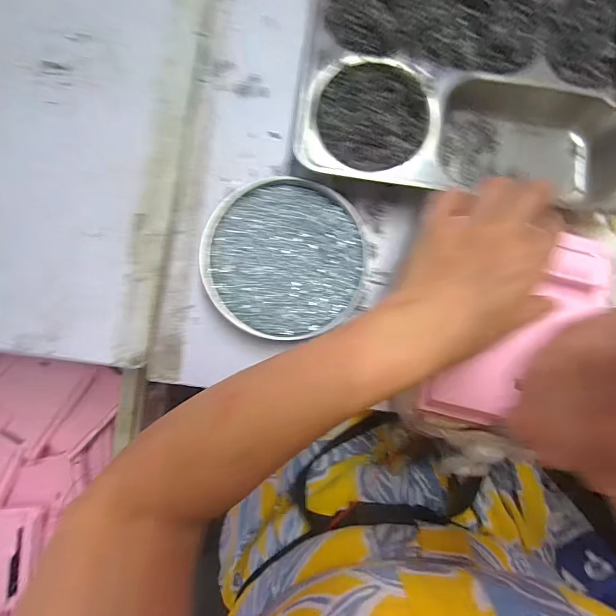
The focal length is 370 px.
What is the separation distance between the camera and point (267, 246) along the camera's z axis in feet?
1.046

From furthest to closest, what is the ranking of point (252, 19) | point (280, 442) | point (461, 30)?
point (252, 19)
point (461, 30)
point (280, 442)

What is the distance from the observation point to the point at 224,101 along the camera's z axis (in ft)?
1.116

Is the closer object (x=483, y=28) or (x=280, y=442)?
(x=280, y=442)

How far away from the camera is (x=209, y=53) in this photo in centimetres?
34.1

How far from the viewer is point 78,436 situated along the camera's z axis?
59.1 cm

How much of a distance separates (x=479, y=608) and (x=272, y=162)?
348mm

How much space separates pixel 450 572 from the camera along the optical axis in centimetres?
21.9

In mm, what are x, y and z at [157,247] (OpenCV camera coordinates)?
(-131, -53, 321)

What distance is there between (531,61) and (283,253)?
0.879 ft

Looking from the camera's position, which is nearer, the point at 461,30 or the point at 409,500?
the point at 461,30

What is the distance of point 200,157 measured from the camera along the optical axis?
33.7 centimetres

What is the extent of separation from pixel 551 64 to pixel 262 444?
0.386 m

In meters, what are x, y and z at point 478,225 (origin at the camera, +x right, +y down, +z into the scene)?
(0.110, -0.053, 0.237)

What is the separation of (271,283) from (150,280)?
106 millimetres

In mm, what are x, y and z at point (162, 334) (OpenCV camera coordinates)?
(-126, 23, 321)

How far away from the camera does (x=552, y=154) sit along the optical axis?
34.0cm

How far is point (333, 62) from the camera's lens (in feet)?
1.005

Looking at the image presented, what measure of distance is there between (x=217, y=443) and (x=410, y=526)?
0.607 ft

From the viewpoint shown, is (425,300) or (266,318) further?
(266,318)

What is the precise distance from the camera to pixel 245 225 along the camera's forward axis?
12.45 inches

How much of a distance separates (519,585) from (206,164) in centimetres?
38.1

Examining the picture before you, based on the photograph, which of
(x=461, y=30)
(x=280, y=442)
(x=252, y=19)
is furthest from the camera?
(x=252, y=19)
